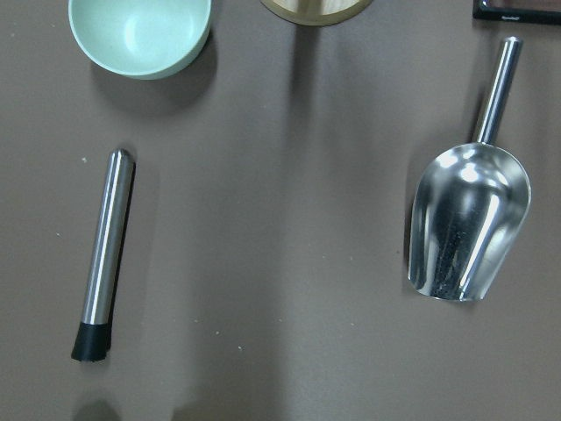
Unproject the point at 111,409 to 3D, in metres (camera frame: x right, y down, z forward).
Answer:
(-0.170, 0.201, 0.406)

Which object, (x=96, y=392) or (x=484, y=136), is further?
(x=96, y=392)

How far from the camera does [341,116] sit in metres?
0.406

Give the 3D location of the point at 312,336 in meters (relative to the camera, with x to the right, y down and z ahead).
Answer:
(0.030, 0.124, 0.396)

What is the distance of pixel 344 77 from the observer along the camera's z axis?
0.408 m

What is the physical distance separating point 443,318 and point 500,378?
7.5cm

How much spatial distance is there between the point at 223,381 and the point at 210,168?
212 millimetres

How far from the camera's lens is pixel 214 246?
0.408 m

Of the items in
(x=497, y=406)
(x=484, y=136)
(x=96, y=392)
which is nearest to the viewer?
(x=484, y=136)

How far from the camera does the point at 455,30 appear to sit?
402mm

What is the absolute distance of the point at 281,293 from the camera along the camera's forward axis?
40.0 centimetres

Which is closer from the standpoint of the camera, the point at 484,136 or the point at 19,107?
the point at 484,136

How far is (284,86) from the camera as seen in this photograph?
1.350ft

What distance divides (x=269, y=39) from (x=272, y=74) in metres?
0.036

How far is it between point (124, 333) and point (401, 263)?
0.286 m

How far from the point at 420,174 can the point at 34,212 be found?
1.301 feet

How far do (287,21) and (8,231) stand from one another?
0.365 metres

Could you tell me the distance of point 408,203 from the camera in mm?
396

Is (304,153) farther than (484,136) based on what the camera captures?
Yes

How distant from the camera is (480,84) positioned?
0.398m

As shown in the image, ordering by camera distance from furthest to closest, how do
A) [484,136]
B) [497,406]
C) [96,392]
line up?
[96,392], [497,406], [484,136]

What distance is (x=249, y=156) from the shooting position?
1.346 feet

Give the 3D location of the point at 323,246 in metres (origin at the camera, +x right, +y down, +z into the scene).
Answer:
(0.042, 0.037, 0.400)
